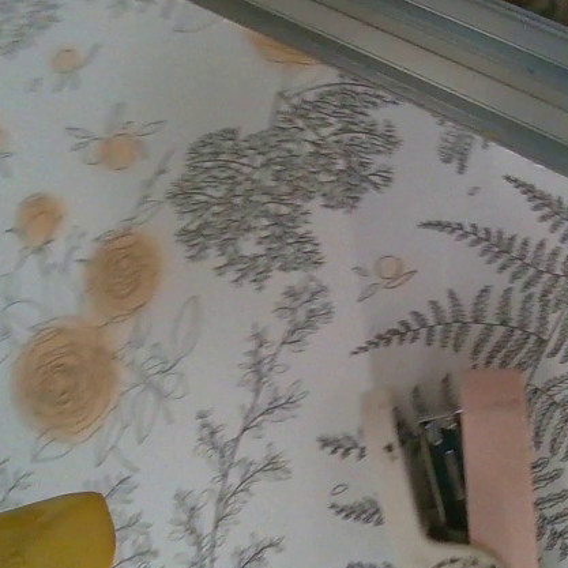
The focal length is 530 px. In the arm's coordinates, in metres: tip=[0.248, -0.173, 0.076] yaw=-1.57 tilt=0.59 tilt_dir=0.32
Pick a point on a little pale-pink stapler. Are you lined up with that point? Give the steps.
Little pale-pink stapler: pixel (469, 495)
Going straight down, the gripper lands at: (399, 479)
Gap right in the image ≈ 0.016 m
Gap up in the image ≈ -0.004 m
Image right, in the arm's axes = (cos(yaw), sin(yaw)) = (cos(-1.57), sin(-1.57)) = (0.001, -1.000)
Image up, in the arm's axes = (-sin(yaw), cos(yaw)) = (1.000, 0.001)
Move = gap right · image right + gap up · image up = 0.016 · (0.001, -1.000) + (-0.004) · (1.000, 0.001) = (-0.004, -0.016) m
Goal = tip + move = (0.248, -0.173) + (-0.004, -0.016) = (0.244, -0.189) m
Length of the move = √((-0.004)² + (-0.016)²) = 0.016 m
Lined up (within 0.02 m)? 0.016 < 0.02, so yes
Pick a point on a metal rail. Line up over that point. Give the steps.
Metal rail: pixel (537, 91)
Going straight down, the gripper lands at: (399, 479)
Gap right in the image ≈ 0.040 m
Gap up in the image ≈ 0.107 m
Image right, in the arm's axes = (cos(yaw), sin(yaw)) = (cos(-1.57), sin(-1.57)) = (0.001, -1.000)
Image up, in the arm's axes = (-sin(yaw), cos(yaw)) = (1.000, 0.001)
Move = gap right · image right + gap up · image up = 0.040 · (0.001, -1.000) + 0.107 · (1.000, 0.001) = (0.107, -0.040) m
Goal = tip + move = (0.248, -0.173) + (0.107, -0.040) = (0.355, -0.213) m
Length of the move = √(0.107² + (-0.040)²) = 0.114 m
Already lined up (within 0.02 m)? 0.114 ≥ 0.02, so no
